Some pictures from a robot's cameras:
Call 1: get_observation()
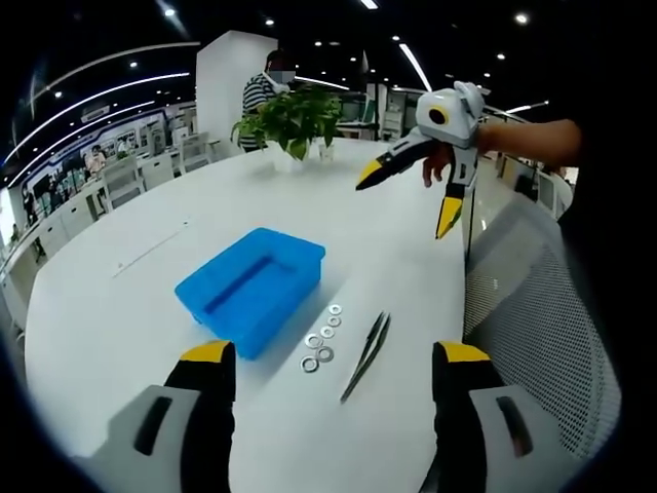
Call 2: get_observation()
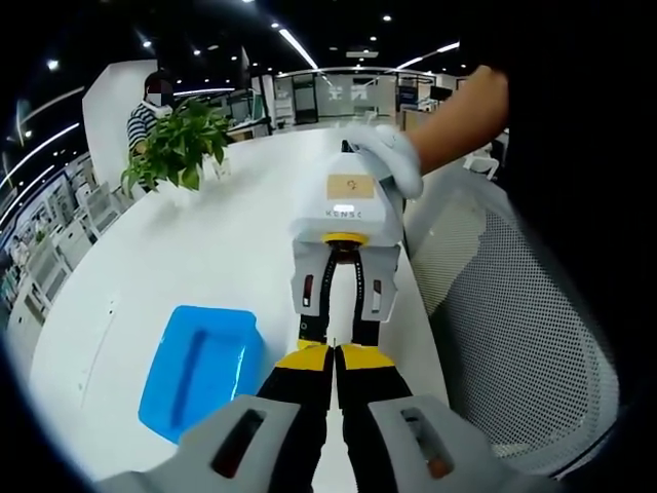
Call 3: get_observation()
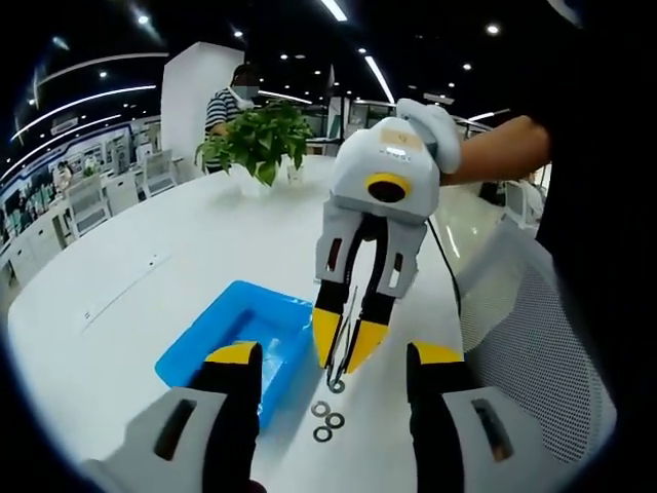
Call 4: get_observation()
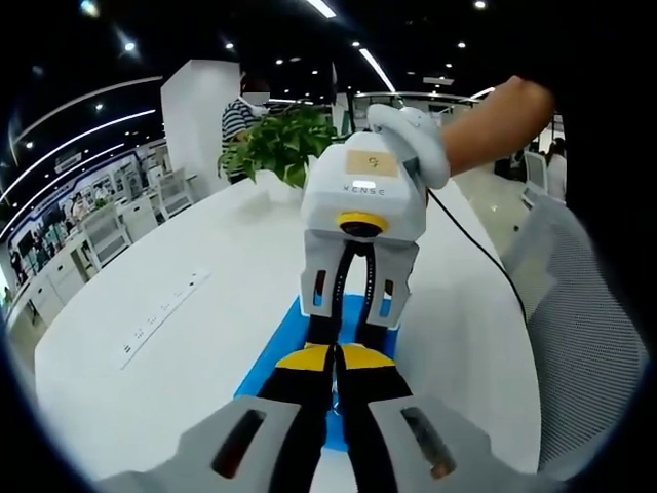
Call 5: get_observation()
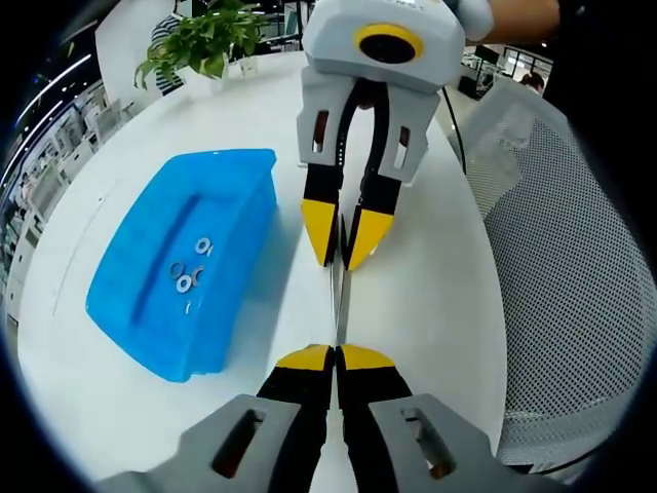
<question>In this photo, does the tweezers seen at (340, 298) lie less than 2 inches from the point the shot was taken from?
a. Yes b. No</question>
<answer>b. No</answer>
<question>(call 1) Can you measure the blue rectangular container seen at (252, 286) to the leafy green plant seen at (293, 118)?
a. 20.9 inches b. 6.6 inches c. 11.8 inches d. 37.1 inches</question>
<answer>a. 20.9 inches</answer>
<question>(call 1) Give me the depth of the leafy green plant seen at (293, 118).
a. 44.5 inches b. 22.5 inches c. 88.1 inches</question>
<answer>b. 22.5 inches</answer>
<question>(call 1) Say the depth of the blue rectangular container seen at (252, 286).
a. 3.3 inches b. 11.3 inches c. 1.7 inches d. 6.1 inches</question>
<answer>b. 11.3 inches</answer>
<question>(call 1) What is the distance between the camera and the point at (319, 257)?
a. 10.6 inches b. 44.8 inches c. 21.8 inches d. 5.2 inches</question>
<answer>a. 10.6 inches</answer>
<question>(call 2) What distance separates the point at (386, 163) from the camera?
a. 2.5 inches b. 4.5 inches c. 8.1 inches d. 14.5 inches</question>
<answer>b. 4.5 inches</answer>
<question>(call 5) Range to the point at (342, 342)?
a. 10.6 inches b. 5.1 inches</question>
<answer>b. 5.1 inches</answer>
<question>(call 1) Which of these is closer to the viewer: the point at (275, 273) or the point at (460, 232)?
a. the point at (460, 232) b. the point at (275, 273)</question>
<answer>b. the point at (275, 273)</answer>
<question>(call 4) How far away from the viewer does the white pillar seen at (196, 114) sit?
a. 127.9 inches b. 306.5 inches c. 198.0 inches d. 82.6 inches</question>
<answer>d. 82.6 inches</answer>
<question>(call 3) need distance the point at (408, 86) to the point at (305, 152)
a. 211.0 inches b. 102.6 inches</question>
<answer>a. 211.0 inches</answer>
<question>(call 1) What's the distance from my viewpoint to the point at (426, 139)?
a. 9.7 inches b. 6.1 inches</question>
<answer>a. 9.7 inches</answer>
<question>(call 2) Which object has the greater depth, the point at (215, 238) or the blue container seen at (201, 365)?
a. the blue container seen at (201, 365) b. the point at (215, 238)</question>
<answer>b. the point at (215, 238)</answer>
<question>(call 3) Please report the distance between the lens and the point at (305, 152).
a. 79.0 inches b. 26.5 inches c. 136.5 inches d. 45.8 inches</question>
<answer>b. 26.5 inches</answer>
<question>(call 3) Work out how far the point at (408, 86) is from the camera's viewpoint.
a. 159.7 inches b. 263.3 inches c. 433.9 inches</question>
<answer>a. 159.7 inches</answer>
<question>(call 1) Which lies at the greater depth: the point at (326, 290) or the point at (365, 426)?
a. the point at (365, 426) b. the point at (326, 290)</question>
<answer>b. the point at (326, 290)</answer>
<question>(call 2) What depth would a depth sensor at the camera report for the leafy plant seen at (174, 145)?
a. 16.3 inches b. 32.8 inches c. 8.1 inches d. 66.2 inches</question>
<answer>a. 16.3 inches</answer>
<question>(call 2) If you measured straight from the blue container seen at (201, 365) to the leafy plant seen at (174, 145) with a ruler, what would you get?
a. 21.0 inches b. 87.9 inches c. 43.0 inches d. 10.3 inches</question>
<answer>a. 21.0 inches</answer>
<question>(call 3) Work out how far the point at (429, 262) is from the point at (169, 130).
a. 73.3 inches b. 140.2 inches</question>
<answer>b. 140.2 inches</answer>
